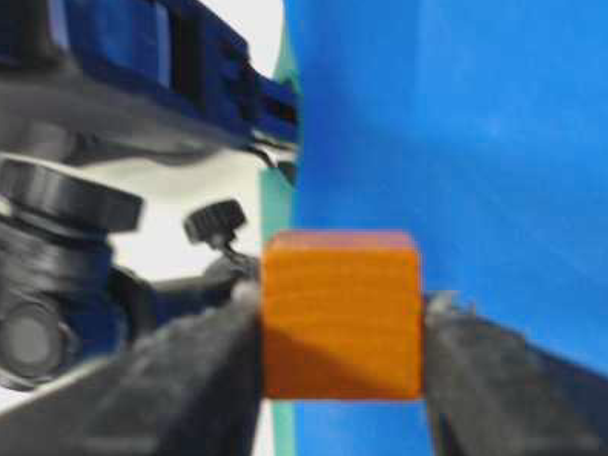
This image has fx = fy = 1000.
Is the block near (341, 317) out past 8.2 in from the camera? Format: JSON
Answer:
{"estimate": false}
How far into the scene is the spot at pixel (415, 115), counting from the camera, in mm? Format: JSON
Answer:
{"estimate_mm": 398}
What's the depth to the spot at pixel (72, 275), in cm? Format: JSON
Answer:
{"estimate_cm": 27.5}
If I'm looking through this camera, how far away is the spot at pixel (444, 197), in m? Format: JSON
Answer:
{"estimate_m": 0.395}
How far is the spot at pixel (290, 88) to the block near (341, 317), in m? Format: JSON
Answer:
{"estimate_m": 0.222}
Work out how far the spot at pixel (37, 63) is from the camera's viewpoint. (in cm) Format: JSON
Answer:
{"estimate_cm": 17.1}
